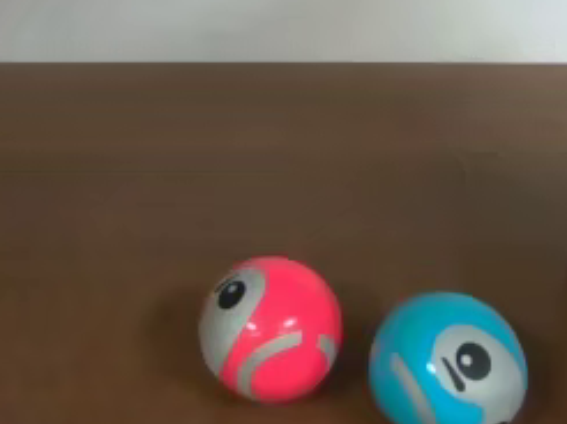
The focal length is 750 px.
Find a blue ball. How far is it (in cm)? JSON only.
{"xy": [450, 367], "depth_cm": 26.7}
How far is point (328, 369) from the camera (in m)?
0.30
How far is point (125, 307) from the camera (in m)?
0.36
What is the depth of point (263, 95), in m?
0.57
